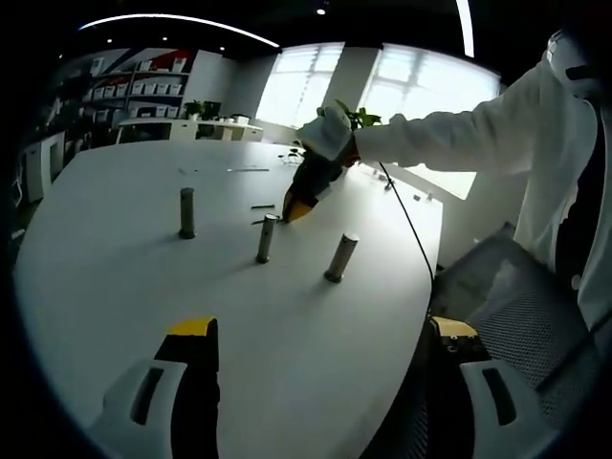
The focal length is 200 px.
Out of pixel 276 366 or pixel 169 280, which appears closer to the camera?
pixel 276 366

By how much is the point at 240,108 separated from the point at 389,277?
5064mm

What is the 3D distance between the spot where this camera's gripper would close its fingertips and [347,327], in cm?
9.7

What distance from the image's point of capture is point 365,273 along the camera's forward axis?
11.75 inches

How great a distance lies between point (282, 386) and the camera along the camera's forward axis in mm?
124

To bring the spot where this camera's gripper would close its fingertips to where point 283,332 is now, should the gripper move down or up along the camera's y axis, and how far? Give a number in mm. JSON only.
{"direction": "down", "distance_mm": 33}

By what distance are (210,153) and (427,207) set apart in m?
1.16

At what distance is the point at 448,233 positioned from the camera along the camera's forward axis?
209.1 centimetres

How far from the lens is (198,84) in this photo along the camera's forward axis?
10.743 feet

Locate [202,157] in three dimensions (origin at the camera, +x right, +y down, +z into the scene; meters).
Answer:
(-0.399, -0.261, 0.574)

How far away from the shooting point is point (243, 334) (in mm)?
155

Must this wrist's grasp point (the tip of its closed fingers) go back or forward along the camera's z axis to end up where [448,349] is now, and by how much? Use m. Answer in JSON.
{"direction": "back", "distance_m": 0.049}

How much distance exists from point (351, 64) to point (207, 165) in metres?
3.02

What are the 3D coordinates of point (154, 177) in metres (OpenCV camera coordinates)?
(-0.390, -0.134, 0.349)

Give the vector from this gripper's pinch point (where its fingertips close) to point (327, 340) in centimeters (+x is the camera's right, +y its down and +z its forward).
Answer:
(0.5, 4.5, 6.2)

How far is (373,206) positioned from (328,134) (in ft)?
1.41

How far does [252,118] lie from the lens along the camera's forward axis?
12.098ft

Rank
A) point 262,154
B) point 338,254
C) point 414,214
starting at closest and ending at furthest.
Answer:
point 338,254
point 414,214
point 262,154

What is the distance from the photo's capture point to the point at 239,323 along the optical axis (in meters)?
0.16

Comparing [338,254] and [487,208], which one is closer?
[338,254]

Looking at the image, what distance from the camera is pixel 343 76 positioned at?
7.749 feet

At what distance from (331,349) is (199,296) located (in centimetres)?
13.8

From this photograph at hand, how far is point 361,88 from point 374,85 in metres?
0.19

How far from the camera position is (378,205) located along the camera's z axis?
2.245 ft

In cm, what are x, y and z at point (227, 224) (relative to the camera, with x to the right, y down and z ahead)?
(-14.4, -1.5, 29.5)

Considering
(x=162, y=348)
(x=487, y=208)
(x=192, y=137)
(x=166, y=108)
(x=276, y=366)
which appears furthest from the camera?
(x=166, y=108)

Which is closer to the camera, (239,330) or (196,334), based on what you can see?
(196,334)
